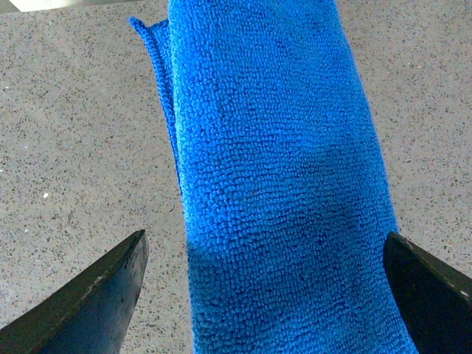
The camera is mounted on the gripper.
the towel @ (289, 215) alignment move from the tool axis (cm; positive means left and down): (-0.9, -0.9)
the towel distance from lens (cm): 10.0
